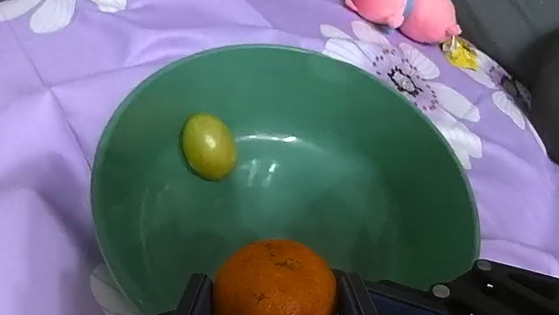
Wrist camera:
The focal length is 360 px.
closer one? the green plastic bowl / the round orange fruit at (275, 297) the round orange fruit
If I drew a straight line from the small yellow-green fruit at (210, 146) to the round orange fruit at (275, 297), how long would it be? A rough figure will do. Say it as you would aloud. six inches
